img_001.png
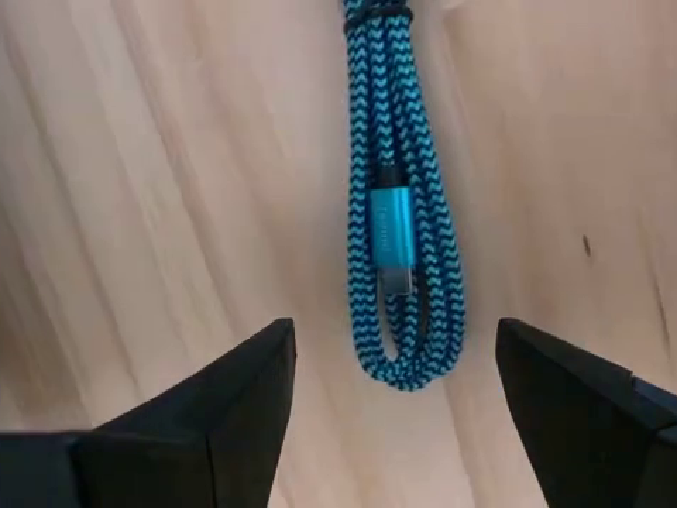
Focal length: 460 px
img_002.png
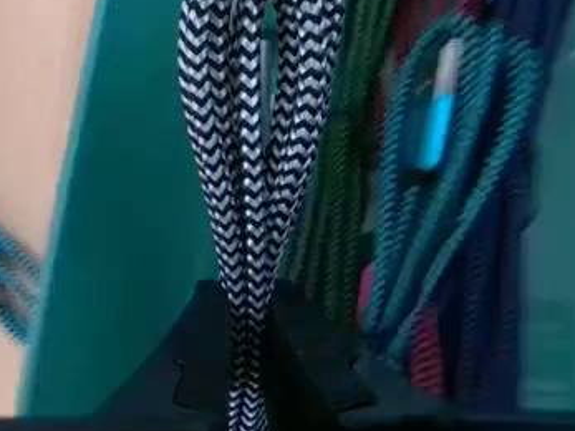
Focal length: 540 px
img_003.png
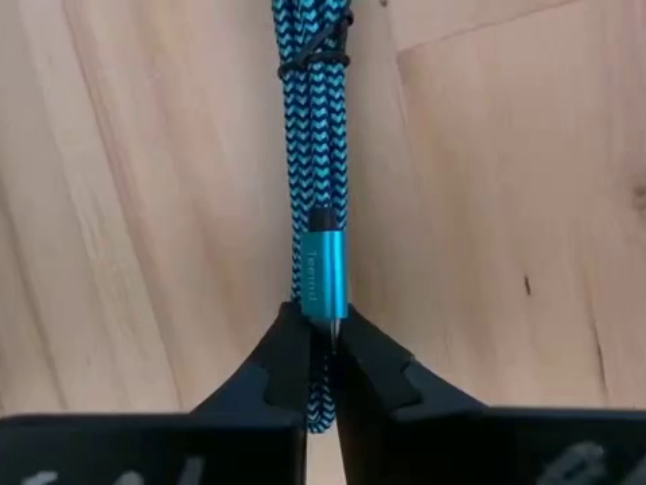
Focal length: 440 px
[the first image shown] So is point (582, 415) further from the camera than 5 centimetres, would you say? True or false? True.
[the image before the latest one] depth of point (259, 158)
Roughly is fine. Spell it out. Nine centimetres.
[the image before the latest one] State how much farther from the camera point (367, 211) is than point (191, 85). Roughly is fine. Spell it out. Nine centimetres.
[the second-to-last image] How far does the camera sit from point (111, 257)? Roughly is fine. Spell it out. Twelve centimetres.
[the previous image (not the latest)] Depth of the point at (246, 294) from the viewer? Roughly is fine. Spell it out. Nine centimetres.
